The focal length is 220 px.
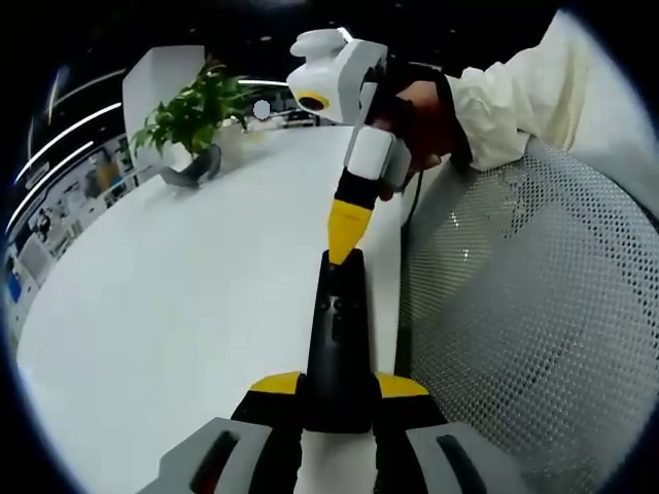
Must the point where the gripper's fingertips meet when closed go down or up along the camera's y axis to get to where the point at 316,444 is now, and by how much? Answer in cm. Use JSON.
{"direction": "down", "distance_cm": 5.0}

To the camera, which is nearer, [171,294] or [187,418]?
[187,418]

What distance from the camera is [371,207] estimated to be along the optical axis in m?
0.129

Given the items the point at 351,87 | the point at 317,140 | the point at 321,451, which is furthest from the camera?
the point at 317,140

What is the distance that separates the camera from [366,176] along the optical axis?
0.118 meters

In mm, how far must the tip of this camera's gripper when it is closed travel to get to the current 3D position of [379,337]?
36

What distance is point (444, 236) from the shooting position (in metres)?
0.178

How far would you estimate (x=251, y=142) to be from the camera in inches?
23.37

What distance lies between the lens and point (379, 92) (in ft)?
0.320

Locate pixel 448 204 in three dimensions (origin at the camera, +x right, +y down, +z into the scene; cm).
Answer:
(10.2, -5.7, 18.4)

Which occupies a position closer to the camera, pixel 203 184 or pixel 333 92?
pixel 333 92

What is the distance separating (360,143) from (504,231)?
0.113m

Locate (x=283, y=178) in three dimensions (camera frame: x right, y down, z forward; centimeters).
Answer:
(-11.1, -16.7, 39.3)

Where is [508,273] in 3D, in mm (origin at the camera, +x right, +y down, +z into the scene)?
(107, 6, 109)

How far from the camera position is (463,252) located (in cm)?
15.2

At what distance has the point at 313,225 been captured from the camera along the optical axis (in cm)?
25.5

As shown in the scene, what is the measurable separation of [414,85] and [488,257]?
132 mm

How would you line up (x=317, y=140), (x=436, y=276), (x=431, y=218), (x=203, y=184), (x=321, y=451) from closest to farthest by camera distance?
(x=321, y=451)
(x=436, y=276)
(x=431, y=218)
(x=203, y=184)
(x=317, y=140)

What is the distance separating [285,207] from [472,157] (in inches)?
9.52

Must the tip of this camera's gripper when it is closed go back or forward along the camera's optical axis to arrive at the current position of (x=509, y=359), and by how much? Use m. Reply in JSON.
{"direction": "back", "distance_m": 0.039}

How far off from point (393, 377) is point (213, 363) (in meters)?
0.122

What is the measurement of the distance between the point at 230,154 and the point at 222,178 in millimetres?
107

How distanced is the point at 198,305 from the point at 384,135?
198 millimetres

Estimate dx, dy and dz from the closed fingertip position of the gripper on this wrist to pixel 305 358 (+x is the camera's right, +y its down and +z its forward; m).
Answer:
(-0.021, 0.012, 0.009)

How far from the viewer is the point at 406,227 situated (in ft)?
0.793

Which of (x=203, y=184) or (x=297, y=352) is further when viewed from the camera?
(x=203, y=184)

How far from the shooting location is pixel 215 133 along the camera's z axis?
0.418 m
